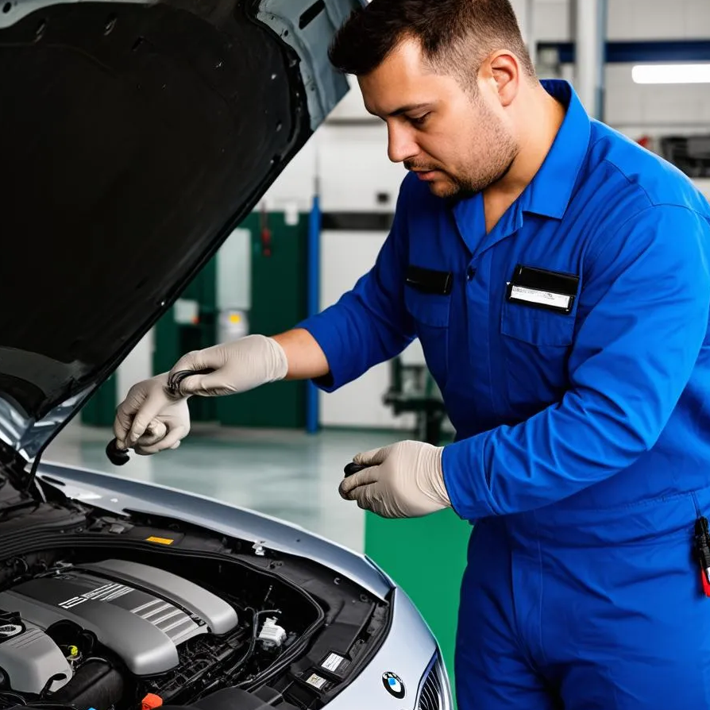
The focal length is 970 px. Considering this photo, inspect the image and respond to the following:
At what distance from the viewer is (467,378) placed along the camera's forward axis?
5.49 feet

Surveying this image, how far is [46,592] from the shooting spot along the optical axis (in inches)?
71.5

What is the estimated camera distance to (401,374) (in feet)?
21.5

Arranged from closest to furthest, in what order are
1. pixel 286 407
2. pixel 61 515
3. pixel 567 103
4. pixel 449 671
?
pixel 567 103, pixel 61 515, pixel 449 671, pixel 286 407

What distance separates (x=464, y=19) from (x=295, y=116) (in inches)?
20.9

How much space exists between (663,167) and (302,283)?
598 centimetres

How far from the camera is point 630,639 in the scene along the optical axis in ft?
5.10

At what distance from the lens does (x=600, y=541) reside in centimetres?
158

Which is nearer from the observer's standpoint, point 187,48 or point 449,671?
point 187,48

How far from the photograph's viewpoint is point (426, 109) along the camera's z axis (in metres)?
1.44

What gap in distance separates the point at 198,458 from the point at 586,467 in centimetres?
511

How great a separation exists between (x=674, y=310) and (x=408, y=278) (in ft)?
1.70

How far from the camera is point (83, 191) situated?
65.4 inches

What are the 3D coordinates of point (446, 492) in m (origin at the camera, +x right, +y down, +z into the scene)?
(0.14, 0.21, 1.48)

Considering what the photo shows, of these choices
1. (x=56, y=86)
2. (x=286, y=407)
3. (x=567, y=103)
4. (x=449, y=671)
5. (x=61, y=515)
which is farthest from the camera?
(x=286, y=407)

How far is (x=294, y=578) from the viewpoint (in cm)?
191

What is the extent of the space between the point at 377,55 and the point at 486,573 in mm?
900

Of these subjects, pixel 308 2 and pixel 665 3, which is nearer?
pixel 308 2

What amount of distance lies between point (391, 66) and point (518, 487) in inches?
25.3

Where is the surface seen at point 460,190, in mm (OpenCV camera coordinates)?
(169, -265, 1566)

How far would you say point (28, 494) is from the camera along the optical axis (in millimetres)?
2127

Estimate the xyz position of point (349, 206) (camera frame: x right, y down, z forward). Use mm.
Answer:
(-41, -1175, 7705)

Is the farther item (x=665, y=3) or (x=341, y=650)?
(x=665, y=3)
